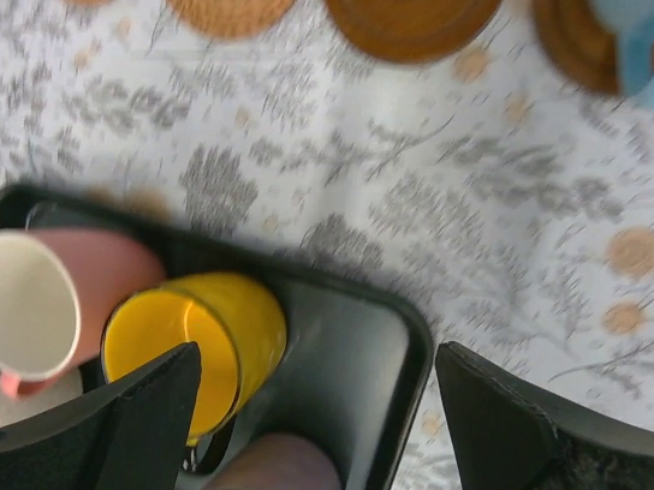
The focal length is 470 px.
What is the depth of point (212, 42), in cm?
30.6
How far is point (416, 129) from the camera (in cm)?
28.4
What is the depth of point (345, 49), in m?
0.286
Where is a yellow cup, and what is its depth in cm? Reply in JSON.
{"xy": [226, 312], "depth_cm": 25.2}
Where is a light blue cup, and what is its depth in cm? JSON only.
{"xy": [637, 23], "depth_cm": 20.8}
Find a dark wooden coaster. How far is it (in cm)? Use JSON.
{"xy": [397, 30], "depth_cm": 26.8}
